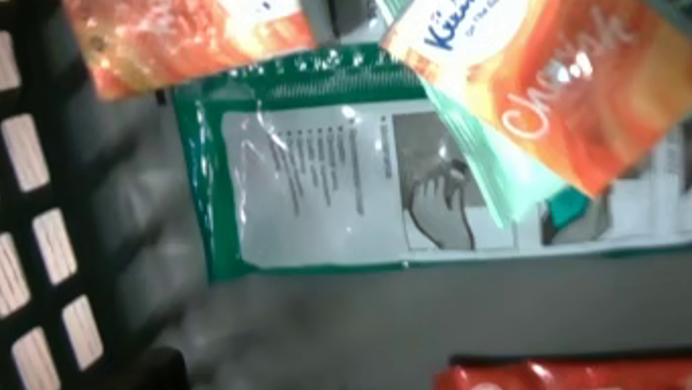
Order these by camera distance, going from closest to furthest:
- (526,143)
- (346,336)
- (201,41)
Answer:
(526,143) → (201,41) → (346,336)

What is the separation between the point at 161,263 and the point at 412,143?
0.12 metres

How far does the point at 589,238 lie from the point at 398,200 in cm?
6.8

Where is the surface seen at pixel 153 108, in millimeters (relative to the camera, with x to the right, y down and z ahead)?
(-70, -32, 253)

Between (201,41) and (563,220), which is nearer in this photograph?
(201,41)

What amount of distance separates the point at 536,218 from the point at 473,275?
0.118 ft

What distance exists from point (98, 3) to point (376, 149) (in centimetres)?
9.6

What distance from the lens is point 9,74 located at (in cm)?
23.8

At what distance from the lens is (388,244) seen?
239 millimetres

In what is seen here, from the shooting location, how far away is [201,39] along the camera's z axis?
0.20m

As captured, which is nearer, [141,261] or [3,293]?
[3,293]

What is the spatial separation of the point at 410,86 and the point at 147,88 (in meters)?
0.08

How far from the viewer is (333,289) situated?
0.26 m

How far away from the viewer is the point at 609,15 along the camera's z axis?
14.8 cm

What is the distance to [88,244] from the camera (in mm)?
266

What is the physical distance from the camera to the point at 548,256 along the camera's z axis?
235mm

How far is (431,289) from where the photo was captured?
251 millimetres

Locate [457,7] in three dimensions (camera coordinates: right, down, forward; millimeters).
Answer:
(28, -47, 161)

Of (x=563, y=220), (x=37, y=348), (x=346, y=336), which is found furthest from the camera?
(x=346, y=336)

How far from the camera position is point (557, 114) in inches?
6.52

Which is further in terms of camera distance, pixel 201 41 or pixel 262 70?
pixel 262 70

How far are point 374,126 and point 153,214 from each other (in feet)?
0.33

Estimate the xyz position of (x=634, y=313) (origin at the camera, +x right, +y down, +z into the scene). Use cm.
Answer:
(10.7, 4.4, 23.5)
